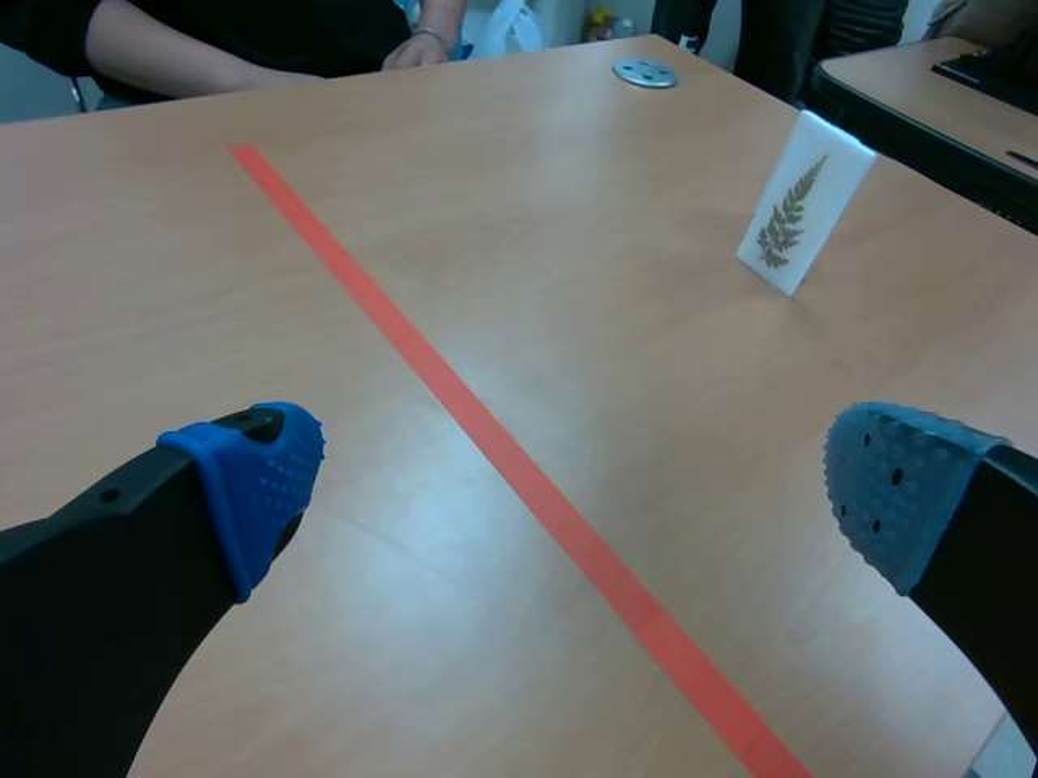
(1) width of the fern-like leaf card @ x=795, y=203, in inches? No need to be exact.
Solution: around 2 inches
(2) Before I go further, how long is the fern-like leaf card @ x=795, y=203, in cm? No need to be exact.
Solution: around 11 centimetres
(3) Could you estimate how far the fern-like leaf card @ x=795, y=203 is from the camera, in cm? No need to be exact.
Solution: around 45 centimetres
